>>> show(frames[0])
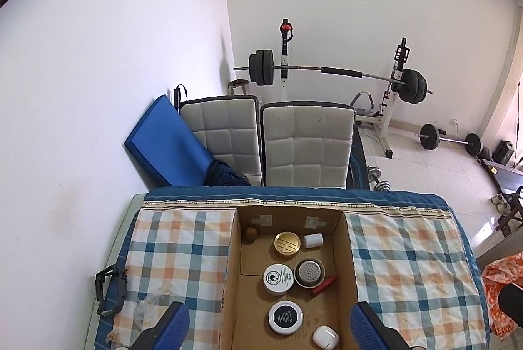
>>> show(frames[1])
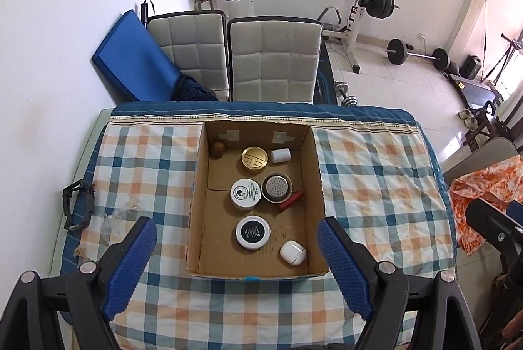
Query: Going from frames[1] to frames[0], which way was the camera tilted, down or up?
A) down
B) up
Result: B)
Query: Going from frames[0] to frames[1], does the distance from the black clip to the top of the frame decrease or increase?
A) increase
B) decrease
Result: B)
